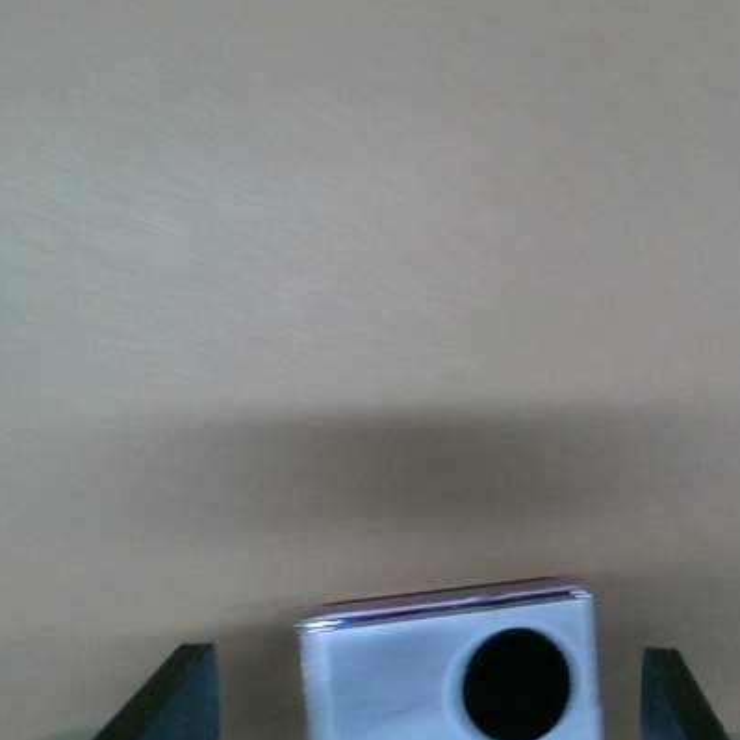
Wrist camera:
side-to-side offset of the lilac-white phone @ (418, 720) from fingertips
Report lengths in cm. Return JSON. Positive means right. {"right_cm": -0.4}
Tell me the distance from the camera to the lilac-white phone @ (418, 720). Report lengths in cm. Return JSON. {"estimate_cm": 17.5}
